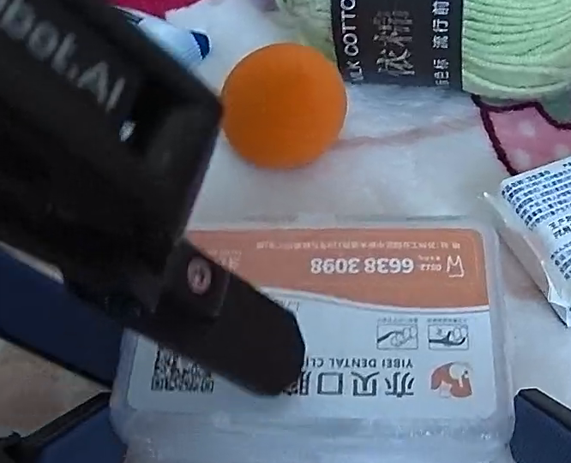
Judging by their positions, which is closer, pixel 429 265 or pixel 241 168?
pixel 429 265

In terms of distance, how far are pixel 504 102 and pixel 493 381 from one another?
13.2 centimetres

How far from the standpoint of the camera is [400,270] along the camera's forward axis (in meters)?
0.130

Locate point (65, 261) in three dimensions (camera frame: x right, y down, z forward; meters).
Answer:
(-0.028, 0.004, 0.078)

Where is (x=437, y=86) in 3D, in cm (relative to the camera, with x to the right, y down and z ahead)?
(5.2, -5.1, 21.3)

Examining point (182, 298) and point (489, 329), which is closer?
point (182, 298)

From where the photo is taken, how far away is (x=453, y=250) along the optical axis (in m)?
0.132

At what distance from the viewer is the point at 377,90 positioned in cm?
22.7

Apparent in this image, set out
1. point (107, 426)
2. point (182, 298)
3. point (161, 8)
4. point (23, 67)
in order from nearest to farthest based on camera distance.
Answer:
point (23, 67)
point (182, 298)
point (107, 426)
point (161, 8)

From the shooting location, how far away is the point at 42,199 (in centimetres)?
6.8

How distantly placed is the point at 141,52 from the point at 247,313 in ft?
0.182

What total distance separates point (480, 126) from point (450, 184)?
0.030m

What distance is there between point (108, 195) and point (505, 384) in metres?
0.084

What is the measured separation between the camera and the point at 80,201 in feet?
0.221

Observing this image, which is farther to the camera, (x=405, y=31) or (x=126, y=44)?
(x=405, y=31)

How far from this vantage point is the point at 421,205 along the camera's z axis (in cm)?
19.1

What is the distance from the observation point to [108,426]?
12.0cm

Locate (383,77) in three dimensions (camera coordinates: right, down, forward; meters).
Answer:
(0.033, -0.053, 0.213)

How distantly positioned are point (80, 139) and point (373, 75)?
0.546ft

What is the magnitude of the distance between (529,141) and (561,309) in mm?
72

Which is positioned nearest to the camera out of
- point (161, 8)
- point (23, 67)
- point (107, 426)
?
point (23, 67)

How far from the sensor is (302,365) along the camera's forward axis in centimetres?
11.7

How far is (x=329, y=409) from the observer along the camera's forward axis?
115mm
